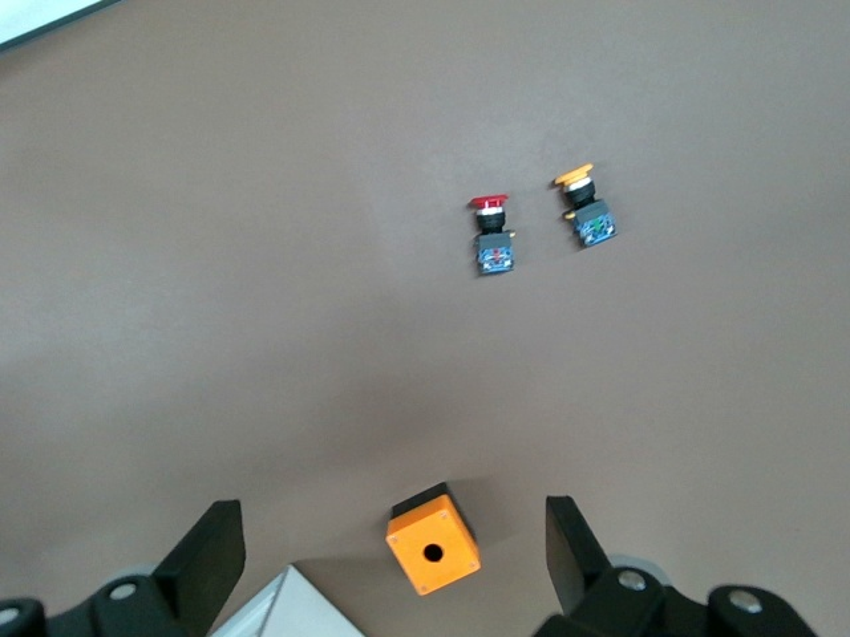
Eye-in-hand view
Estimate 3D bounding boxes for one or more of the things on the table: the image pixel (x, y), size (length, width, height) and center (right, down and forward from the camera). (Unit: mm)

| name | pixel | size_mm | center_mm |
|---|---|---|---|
| yellow push button switch | [428, 535] | [81, 81, 63] | [12, 235, 561] |

